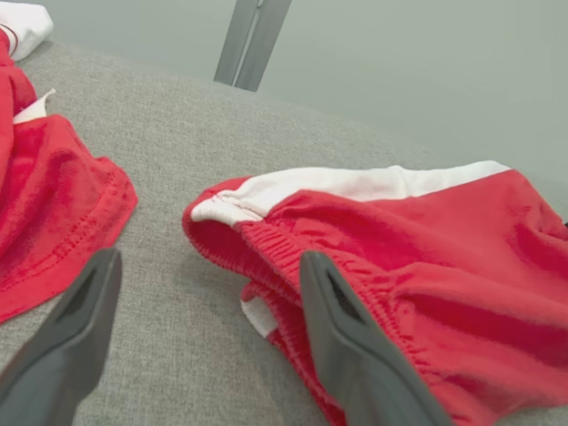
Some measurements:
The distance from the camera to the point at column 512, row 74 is 81.6 centimeters.
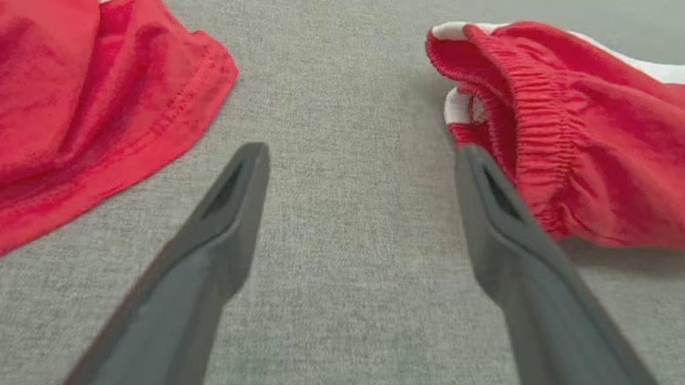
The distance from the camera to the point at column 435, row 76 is 25.5 centimeters.
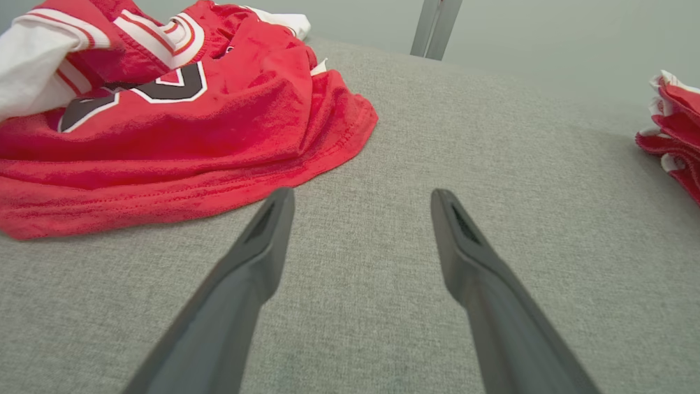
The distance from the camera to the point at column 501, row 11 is 68.0 centimeters.
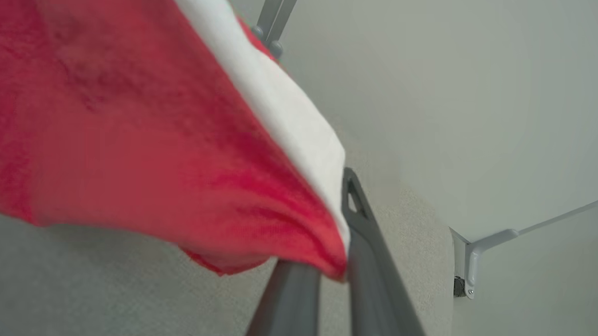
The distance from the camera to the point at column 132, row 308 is 26.2 centimeters.
